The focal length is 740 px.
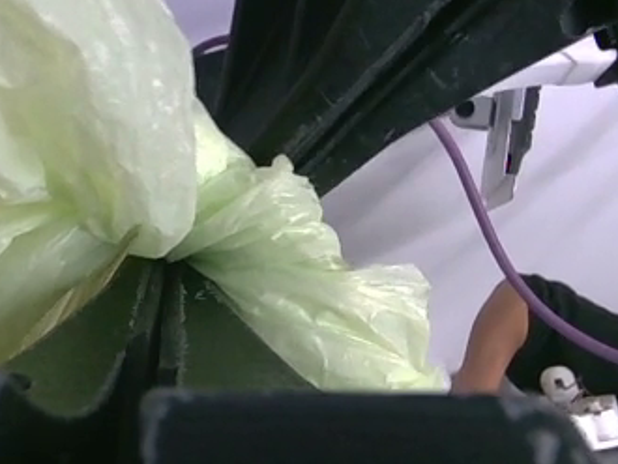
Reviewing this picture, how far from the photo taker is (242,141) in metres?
0.131

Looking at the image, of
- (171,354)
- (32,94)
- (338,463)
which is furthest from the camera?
(32,94)

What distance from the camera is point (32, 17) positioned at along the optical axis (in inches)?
4.14

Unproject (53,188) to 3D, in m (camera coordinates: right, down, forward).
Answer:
(-0.043, -0.007, 0.119)

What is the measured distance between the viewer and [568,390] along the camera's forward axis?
1099 mm

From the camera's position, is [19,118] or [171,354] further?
[19,118]

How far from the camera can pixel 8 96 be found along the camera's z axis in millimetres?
112

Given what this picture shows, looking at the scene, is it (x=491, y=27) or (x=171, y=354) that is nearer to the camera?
(x=171, y=354)

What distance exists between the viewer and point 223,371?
0.081m

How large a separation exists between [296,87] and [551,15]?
0.040m

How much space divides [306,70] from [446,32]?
2.3 centimetres

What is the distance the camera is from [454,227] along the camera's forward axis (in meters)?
1.435

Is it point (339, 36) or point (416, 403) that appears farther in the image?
point (339, 36)

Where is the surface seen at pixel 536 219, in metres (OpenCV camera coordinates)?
(0.427, -0.027, 1.472)

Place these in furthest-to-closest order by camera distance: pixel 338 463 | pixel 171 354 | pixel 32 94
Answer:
pixel 32 94, pixel 171 354, pixel 338 463

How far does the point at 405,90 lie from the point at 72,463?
0.291ft

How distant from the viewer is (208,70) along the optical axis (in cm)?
42.7

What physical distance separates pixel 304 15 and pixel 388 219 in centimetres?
126.4

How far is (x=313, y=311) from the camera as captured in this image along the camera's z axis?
11.7cm

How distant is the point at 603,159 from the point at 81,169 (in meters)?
1.344

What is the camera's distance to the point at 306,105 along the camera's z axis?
121 mm

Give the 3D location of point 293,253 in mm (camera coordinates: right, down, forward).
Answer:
(-3, 3, 120)

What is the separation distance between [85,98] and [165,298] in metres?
0.034
